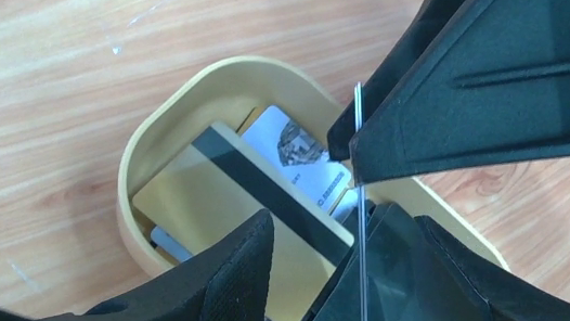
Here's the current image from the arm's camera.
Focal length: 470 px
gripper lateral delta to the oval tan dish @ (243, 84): left by 1.9 in
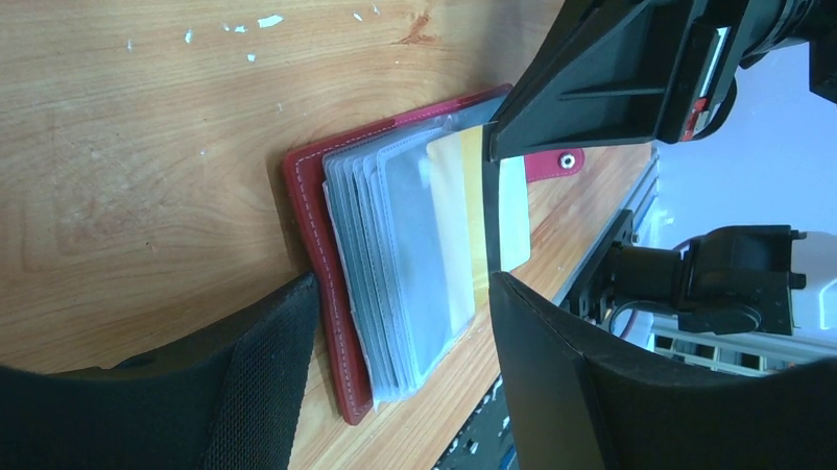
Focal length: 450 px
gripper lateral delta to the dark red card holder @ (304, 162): left by 1.1 in
